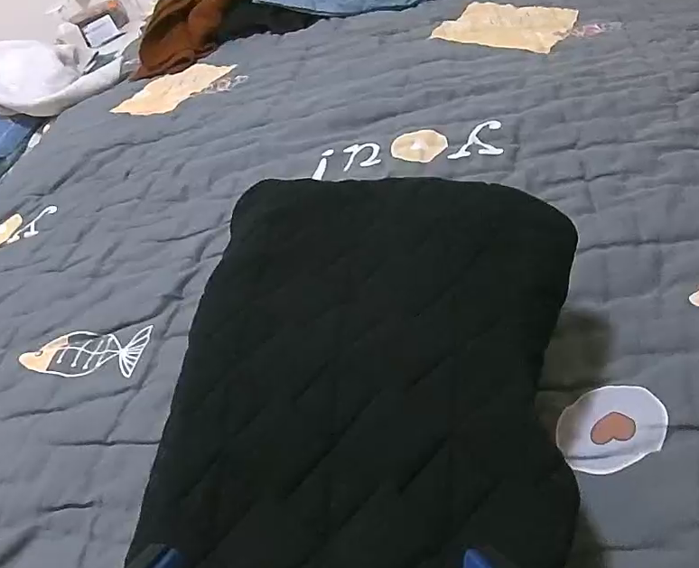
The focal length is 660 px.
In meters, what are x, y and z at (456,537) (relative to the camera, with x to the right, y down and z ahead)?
(0.044, 0.102, 0.256)

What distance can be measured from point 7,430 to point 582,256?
0.474 m

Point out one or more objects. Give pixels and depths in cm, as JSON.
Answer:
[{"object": "folded black quilted garment", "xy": [377, 354], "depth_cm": 33.1}]

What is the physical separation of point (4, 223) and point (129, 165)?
0.194 metres

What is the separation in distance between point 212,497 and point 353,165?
43.3 centimetres

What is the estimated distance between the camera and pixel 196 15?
1.204m

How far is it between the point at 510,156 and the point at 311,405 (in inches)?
15.17

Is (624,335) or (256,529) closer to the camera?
(256,529)

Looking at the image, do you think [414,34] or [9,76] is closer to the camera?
[414,34]

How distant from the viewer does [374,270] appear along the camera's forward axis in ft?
1.243

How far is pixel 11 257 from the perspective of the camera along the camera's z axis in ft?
2.418

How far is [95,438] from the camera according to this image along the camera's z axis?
18.09 inches

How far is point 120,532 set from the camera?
0.388 meters

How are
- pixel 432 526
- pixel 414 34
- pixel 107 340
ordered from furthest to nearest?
1. pixel 414 34
2. pixel 107 340
3. pixel 432 526

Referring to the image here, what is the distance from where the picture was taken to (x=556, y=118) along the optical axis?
64.8 cm

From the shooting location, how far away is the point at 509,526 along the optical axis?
253 millimetres

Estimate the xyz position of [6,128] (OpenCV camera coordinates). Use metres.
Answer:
(-0.668, -0.332, 1.187)

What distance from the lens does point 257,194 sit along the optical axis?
491mm
